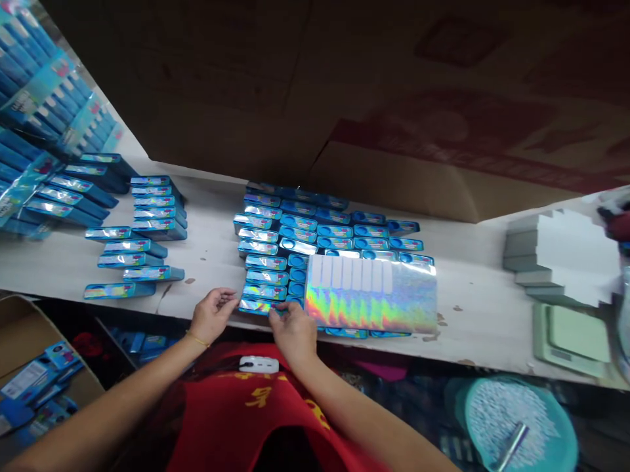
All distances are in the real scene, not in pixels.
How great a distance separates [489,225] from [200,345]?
0.876 meters

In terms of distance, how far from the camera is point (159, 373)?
0.221 m

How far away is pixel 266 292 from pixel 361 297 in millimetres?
180

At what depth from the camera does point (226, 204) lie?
522 millimetres

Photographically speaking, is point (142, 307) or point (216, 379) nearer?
point (216, 379)

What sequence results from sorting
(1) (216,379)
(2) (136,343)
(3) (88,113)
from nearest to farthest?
(1) (216,379), (3) (88,113), (2) (136,343)

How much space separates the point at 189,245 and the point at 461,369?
43.99 inches

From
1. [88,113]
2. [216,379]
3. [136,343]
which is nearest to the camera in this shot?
[216,379]

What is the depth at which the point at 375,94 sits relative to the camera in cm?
30.1

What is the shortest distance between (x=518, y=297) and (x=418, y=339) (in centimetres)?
34.7

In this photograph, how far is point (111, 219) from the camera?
39.3 cm

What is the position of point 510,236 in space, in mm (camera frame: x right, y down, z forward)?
(567, 4, 788)

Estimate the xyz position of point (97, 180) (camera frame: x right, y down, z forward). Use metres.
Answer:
(-0.492, -0.168, 0.361)

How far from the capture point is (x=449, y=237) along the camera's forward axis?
27.88 inches

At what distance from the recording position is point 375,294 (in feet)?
1.411

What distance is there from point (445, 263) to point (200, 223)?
0.679m

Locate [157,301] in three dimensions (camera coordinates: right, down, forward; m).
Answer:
(-0.343, 0.192, 0.379)

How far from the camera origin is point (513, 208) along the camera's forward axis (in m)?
0.736

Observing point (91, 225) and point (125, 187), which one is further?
point (125, 187)

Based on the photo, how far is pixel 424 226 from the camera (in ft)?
2.251

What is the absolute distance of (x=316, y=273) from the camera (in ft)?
1.330

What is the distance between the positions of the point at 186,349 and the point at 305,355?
169 mm
